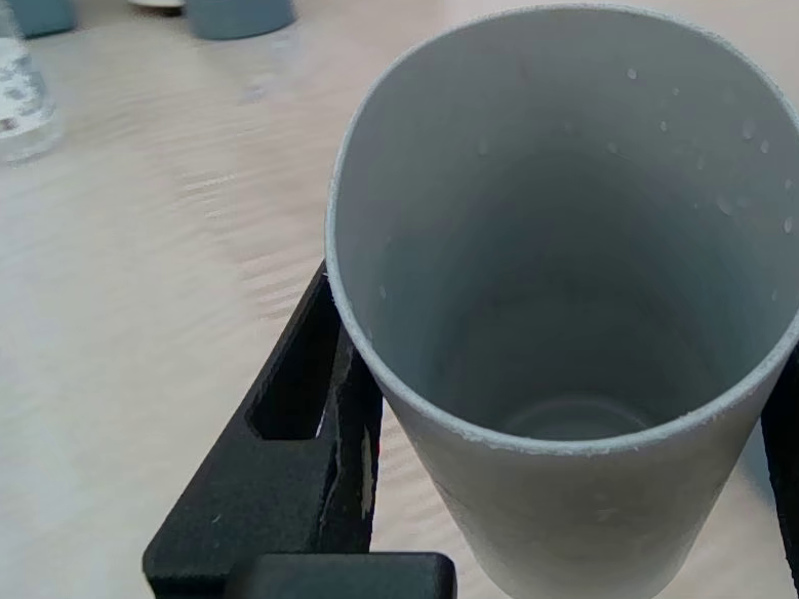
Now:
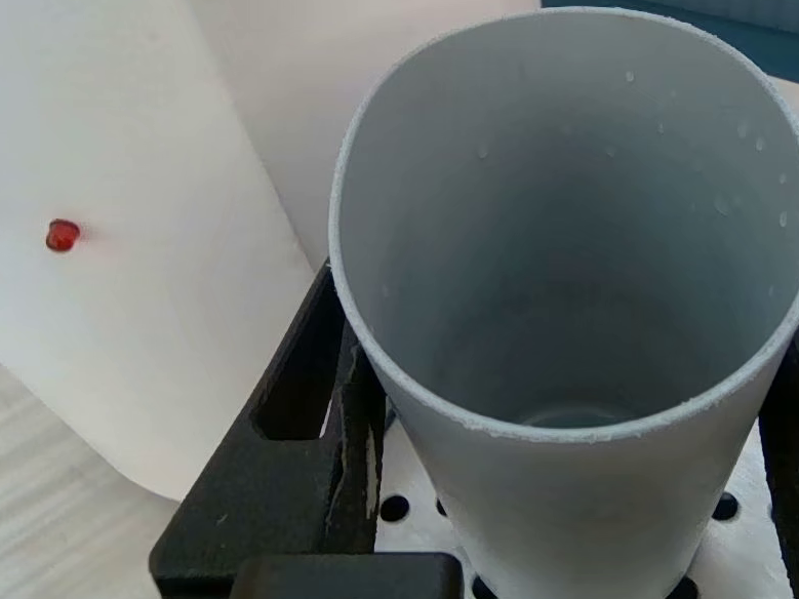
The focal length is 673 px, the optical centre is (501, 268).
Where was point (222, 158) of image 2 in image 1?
hidden
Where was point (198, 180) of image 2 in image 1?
hidden
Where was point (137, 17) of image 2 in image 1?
[792, 31]
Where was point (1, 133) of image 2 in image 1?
hidden
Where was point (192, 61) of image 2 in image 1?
out of view
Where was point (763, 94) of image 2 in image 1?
on the gripper
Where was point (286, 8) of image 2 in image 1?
out of view
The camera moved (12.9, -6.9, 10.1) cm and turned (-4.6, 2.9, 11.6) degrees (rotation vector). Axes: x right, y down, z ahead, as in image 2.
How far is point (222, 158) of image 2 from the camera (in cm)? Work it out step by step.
Match in image 1: hidden, so can't triangulate
Estimated depth ≈ 13.7 cm
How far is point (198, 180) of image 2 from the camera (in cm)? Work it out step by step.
Match in image 1: hidden, so can't triangulate
Estimated depth ≈ 13.9 cm
